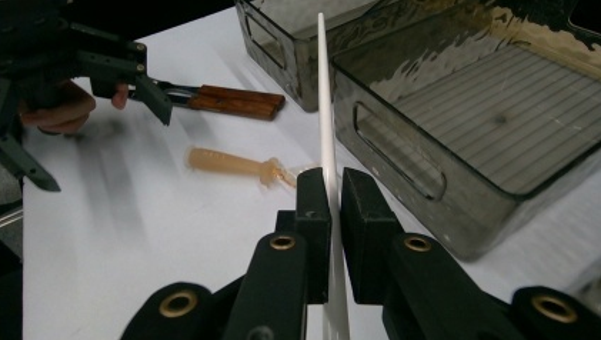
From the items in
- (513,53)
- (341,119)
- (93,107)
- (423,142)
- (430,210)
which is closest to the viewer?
(423,142)

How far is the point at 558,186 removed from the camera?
16.4 cm

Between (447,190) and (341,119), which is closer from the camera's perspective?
(447,190)

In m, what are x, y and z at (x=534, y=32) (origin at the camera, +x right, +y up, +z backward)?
(0.248, 0.146, -0.326)

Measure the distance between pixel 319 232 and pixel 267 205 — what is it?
0.565 ft

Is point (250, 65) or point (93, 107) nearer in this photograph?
point (93, 107)

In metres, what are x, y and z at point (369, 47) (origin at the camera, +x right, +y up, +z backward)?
(0.053, 0.094, -0.238)

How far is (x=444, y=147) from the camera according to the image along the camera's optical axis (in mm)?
161

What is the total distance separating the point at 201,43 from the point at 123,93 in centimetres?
20.1

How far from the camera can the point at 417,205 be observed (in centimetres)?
21.0

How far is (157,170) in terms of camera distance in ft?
0.913

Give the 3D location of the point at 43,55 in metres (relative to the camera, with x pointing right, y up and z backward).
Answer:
(-0.184, 0.082, -0.221)

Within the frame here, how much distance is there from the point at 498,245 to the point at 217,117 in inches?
10.39

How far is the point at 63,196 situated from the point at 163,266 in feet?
0.429

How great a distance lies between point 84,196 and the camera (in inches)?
10.54

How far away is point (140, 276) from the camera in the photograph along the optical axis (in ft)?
0.707

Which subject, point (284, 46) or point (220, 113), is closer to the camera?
point (284, 46)

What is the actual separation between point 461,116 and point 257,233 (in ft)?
0.681

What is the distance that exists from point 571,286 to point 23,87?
379 mm

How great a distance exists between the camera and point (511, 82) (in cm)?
30.2

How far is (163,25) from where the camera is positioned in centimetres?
50.6

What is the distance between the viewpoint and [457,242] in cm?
19.1

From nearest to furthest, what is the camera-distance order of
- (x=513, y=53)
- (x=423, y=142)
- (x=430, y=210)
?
(x=423, y=142) → (x=430, y=210) → (x=513, y=53)
